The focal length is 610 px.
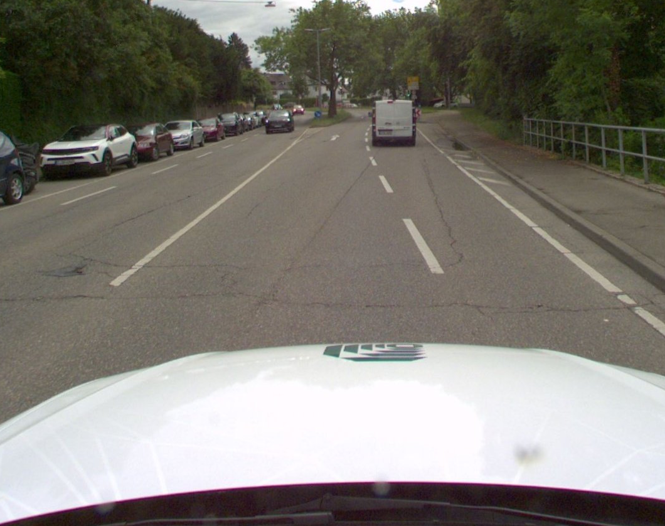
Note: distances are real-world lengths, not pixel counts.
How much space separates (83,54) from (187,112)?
2053 centimetres

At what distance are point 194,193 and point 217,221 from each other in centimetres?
369

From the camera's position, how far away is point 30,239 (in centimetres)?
832

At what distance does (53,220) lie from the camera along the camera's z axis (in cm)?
977

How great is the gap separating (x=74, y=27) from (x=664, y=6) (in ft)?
62.3

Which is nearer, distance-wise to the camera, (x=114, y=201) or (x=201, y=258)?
(x=201, y=258)

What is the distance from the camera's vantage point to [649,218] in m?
7.68

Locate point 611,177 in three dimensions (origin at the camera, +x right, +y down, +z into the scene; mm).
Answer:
(5633, -1669, 11967)

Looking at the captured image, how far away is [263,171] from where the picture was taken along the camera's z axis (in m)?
16.2

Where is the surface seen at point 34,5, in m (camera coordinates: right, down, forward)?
(-9.48, -7.95, 18.44)

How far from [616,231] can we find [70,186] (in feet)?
41.6

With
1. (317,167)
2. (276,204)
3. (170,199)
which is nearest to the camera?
(276,204)

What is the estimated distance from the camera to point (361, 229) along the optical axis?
8.07m

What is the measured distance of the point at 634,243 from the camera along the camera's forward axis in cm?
640

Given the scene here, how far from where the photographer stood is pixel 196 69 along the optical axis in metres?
41.5

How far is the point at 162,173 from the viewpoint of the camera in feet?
56.3

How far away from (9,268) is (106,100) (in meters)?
22.4

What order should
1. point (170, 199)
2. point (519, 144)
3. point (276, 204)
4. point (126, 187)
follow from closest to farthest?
point (276, 204) < point (170, 199) < point (126, 187) < point (519, 144)

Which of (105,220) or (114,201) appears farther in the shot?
(114,201)

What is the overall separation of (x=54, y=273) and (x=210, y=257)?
1.50m

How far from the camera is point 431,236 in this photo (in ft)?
24.9

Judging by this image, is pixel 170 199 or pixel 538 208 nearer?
pixel 538 208

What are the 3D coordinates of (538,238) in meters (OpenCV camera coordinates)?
(2.47, -0.29, 7.29)
